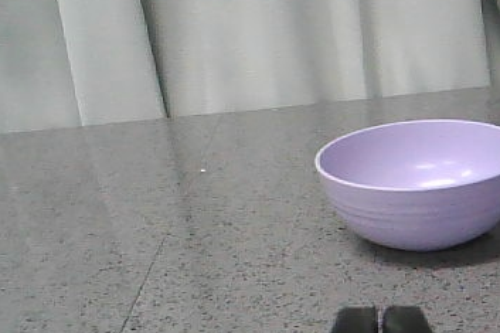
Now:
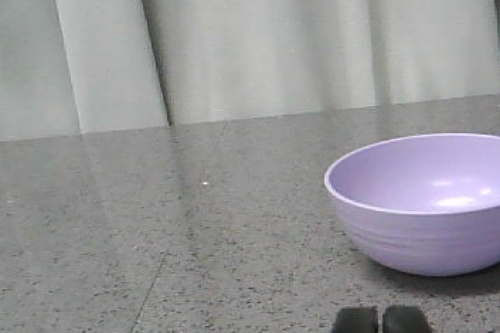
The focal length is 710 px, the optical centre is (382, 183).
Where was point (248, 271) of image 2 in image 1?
[244, 248]
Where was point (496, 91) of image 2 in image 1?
[482, 84]
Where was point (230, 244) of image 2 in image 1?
[226, 225]
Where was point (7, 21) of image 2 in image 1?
[10, 17]
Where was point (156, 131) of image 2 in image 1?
[155, 122]
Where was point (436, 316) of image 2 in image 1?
[418, 286]
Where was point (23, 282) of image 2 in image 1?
[31, 260]
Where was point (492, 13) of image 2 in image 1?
[478, 9]
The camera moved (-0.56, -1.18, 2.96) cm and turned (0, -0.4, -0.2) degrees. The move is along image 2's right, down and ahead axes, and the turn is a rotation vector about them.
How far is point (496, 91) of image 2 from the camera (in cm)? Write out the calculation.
Match in image 1: (482, 84)
Lens distortion: small
Without the rotation = (482, 84) rotated by (0, 0.4, 0.2) degrees = (487, 84)
Shift in x = 487 − 496 = -9 px, too small to triangulate
Depth by eye ≈ 82.0 cm
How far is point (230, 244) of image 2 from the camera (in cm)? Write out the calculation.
Match in image 1: (226, 225)
Lens distortion: small
Without the rotation = (226, 225) rotated by (0, 0.4, 0.2) degrees = (231, 224)
Shift in y = 224 − 244 = -20 px
Pixels from centre = 224 − 183 = 41 px
Depth = (focal length × move down − pixels from centre × move ahead) / shift = (710 × (-1.18) − 41 × 2.96) / (-20) = (-837.8 − 121.36) / (-20) = -959.16 / (-20) = 48.0 cm
